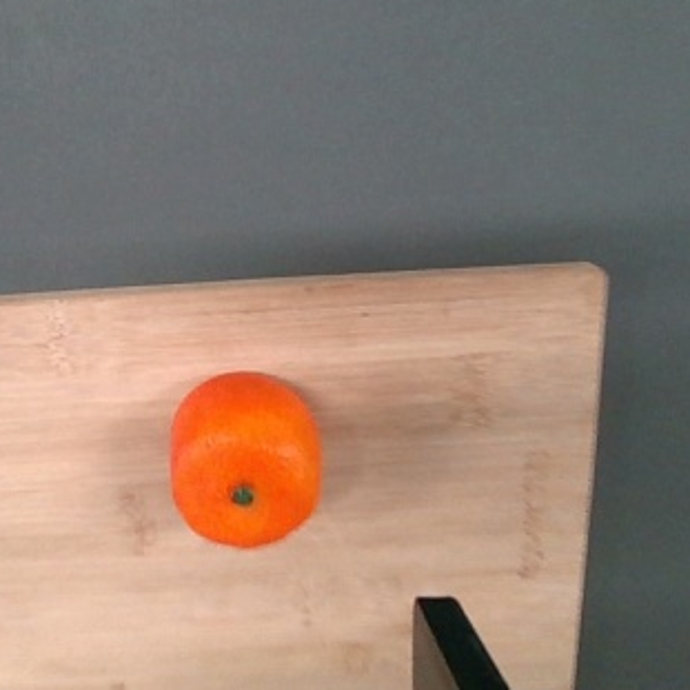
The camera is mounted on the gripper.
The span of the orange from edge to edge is 60 millimeters.
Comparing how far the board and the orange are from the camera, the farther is the board.
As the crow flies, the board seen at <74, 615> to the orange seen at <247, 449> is 156 millimeters.
